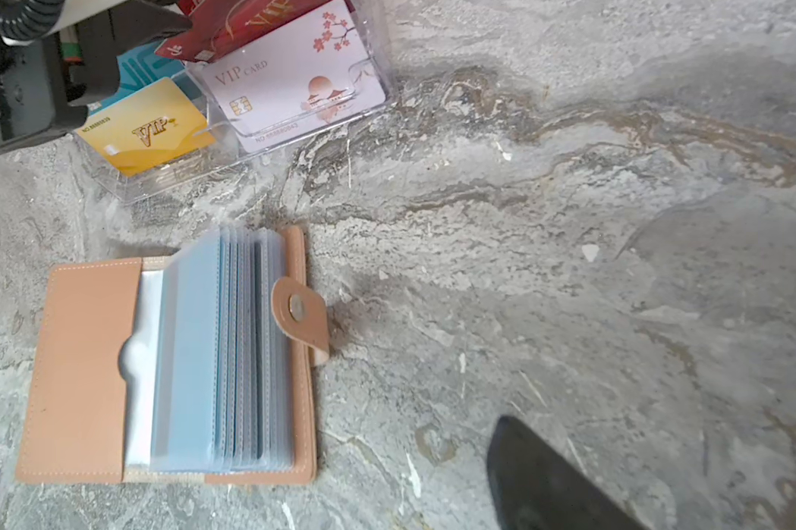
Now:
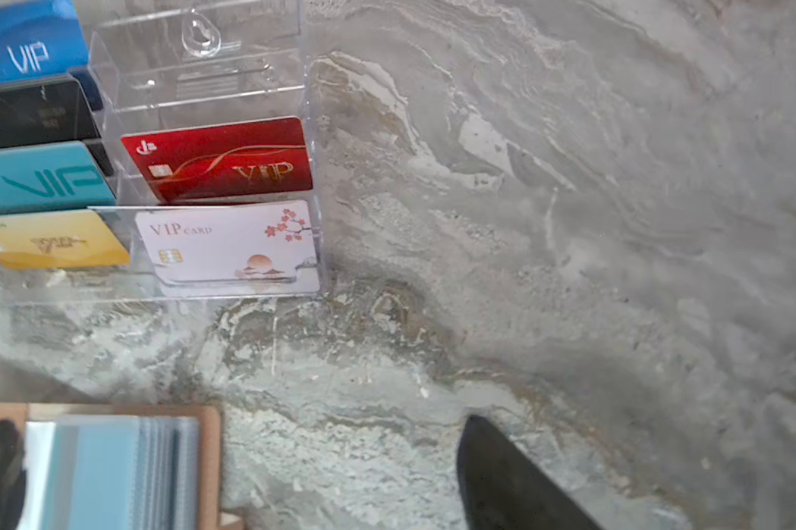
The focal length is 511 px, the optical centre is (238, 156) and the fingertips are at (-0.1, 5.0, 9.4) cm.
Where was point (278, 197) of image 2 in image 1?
[315, 4]
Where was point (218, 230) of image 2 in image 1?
[273, 60]
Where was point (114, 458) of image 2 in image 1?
[203, 269]
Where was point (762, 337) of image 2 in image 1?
out of view
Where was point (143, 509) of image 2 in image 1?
[230, 301]
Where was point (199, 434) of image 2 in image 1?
[283, 245]
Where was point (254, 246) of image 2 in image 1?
[309, 67]
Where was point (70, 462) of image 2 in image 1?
[173, 289]
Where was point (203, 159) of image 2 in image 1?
out of view
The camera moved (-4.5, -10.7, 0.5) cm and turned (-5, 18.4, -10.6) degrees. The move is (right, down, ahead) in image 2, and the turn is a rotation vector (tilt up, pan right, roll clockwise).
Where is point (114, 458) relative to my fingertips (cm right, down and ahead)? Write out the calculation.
In image 1: (203, 269)
Lens distortion: small
With the camera's turn undone = (203, 269) rotated by (5, -18.4, 10.6) degrees = (13, 205)
Disparity in y = 205 - 458 = -253 px
Pixels from centre = 205 - 156 = 49 px
Depth = (focal length * move down - pixels from centre * move ahead) / disparity = (511 * (-10.7) - 49 * 0.5) / (-253) = (-5467.7 - 24.5) / (-253) = -5492.2 / (-253) = 21.7 cm
Right of the camera ~ -5.2 cm
Down from the camera ~ 12.0 cm
From the fingertips = (right, down, depth) - fingertips = (-5.2, 12.0, 21.7) - (-0.1, 5.0, 9.4) = (-5.1, 7.0, 12.3) cm
Would the fingertips close on that exact spot? no
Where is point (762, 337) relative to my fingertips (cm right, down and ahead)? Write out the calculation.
In image 1: out of view, so can't triangulate
Depth ~ 21.0 cm
Right of the camera ~ 21.7 cm
Down from the camera ~ 7.0 cm
From the fingertips = (right, down, depth) - fingertips = (21.7, 7.0, 21.0) - (-0.1, 5.0, 9.4) = (21.8, 2.0, 11.6) cm
Would the fingertips close on that exact spot? no
